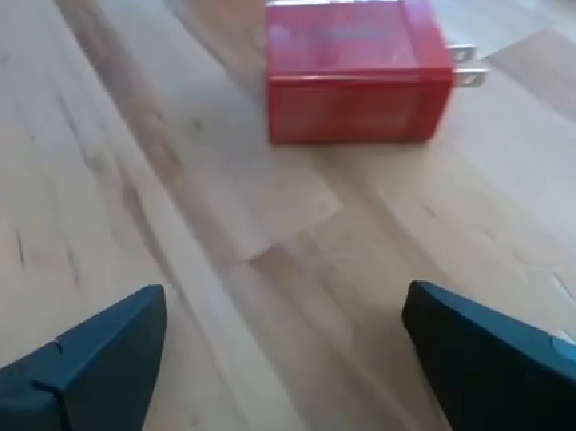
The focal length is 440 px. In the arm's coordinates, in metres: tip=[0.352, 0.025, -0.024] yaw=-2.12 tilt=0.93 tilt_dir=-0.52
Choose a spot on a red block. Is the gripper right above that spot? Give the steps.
Red block: pixel (361, 64)
Spot straight below the gripper: (297, 302)
Gap right in the image ≈ 0.019 m
Gap up in the image ≈ 0.056 m
Image right, in the arm's axes = (cos(yaw), sin(yaw)) = (cos(-2.12), sin(-2.12)) = (-0.522, -0.853)
Image up, in the arm's axes = (-sin(yaw), cos(yaw)) = (0.853, -0.522)
Move = gap right * image right + gap up * image up = 0.019 * (-0.522, -0.853) + 0.056 * (0.853, -0.522) = (0.038, -0.045) m
New position = tip + move = (0.352, 0.025) + (0.038, -0.045) = (0.390, -0.020) m
Length of the move = sqrt(0.038^2 + (-0.045)^2) = 0.059 m
Lined up (within 0.02 m)? 0.059 >= 0.02, so no
